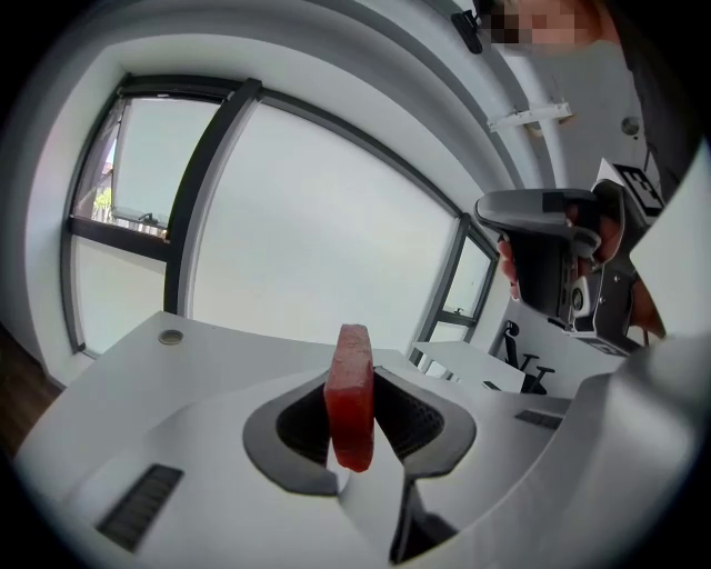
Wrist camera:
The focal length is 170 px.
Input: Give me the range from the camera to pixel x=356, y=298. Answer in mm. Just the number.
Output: 1009
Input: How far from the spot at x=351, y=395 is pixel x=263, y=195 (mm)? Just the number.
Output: 861
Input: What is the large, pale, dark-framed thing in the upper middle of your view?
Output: A frosted window
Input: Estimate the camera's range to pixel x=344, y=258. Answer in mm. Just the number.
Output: 910
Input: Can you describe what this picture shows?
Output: A wide-angle view of a bright white room with large frosted windows, white desks, a gripper in the foreground and a person at the right holding a grey and black handheld device.
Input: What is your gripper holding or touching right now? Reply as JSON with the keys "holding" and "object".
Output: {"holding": true, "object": "reddish block"}
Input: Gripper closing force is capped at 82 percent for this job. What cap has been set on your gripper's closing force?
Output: 82 percent
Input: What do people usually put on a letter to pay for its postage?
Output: A stamp
